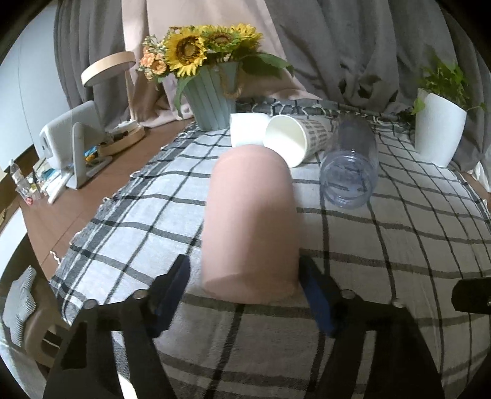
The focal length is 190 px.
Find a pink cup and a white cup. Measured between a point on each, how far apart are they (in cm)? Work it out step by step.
Pink cup: at (249, 247), depth ≈ 9.8 cm
White cup: at (248, 126), depth ≈ 26.1 cm
Difference across the image ≈ 14.1 cm
Depth difference = 26.1 − 9.8 = 16.3 cm
Total distance = √(difference across the image² + depth difference²) = √(14.1² + 16.3²) = 21.6 cm
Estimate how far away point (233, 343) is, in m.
0.10
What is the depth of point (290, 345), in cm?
9.5
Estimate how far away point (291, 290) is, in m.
0.10
